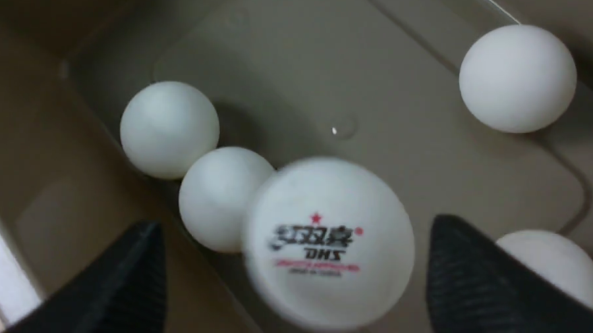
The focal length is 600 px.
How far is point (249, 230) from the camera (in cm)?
21.0
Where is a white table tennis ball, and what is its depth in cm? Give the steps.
Pixel: (517, 80)
Opposite edges: (518, 25), (518, 132)
Span in the image = 132 − 25 = 107 px
True span ≈ 4.0 cm
Distance from the camera = focal length × true span ÷ span in the image = 600 × 4.0 ÷ 107 = 22.4 cm
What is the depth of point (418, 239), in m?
0.23
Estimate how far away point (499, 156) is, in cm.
23.8
